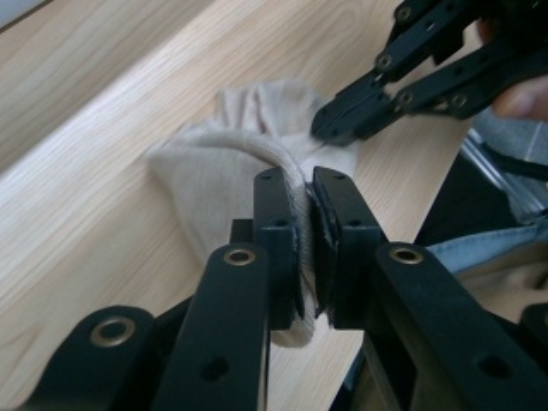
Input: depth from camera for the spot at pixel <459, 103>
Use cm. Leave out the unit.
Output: 15.9
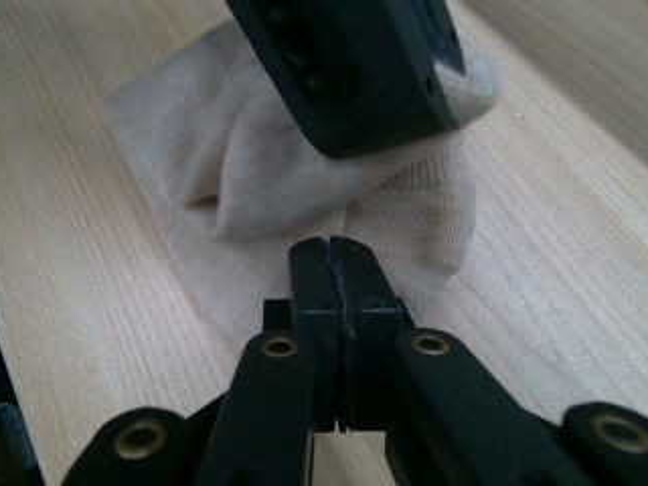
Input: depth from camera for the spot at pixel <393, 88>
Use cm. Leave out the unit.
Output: 6.2
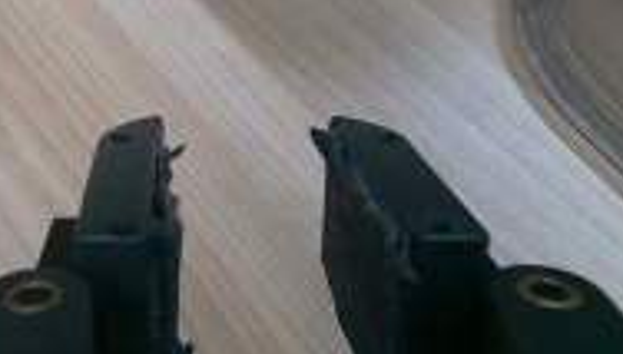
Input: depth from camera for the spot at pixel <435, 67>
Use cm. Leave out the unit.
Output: 17.1
